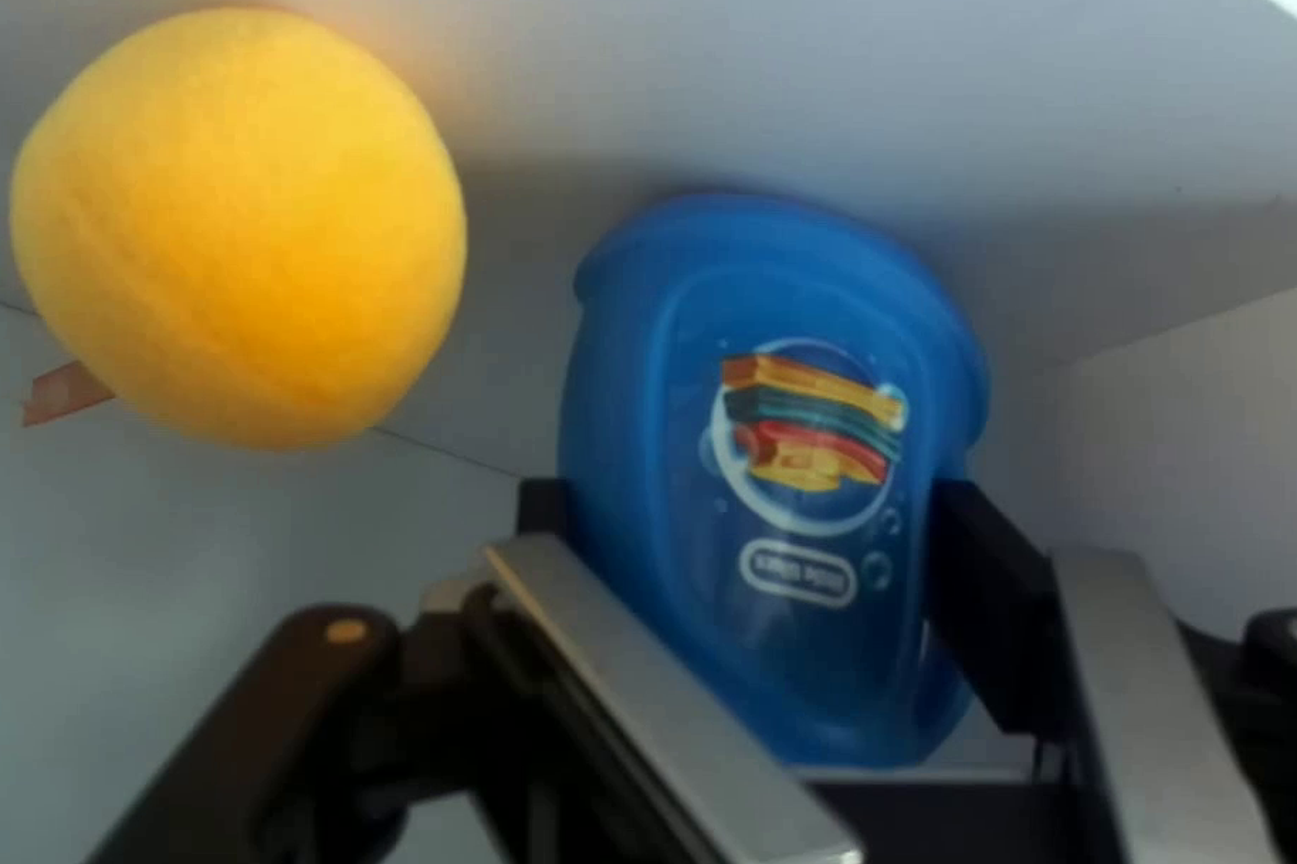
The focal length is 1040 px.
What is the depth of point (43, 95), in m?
0.20
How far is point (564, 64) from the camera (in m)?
0.15
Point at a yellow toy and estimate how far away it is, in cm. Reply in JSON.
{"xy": [239, 230], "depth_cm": 13.5}
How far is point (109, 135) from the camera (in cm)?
13.6
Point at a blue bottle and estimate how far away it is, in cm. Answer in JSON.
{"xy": [752, 302], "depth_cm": 15.3}
